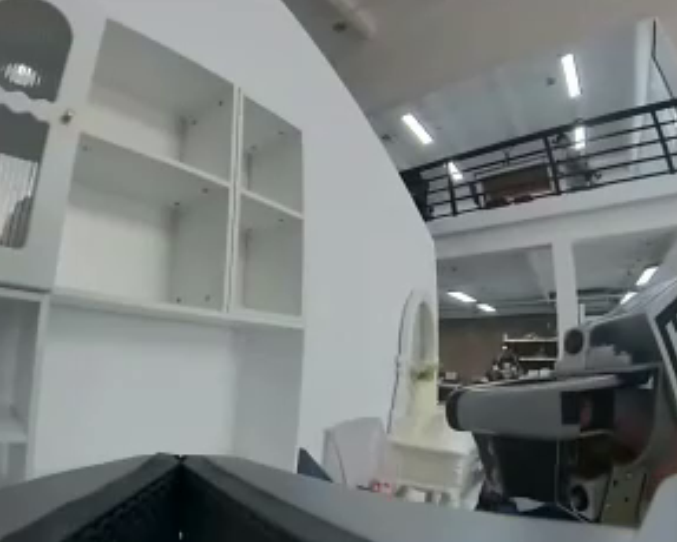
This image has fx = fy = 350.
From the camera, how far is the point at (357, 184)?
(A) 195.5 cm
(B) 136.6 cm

A

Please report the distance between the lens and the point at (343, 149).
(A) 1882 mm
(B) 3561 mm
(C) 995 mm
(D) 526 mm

A

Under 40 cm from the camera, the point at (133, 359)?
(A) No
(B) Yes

A

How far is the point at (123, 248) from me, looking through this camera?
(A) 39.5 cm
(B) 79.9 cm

B

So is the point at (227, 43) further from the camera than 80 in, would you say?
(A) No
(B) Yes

A

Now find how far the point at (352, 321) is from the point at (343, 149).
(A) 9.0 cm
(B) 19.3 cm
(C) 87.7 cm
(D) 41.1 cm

C

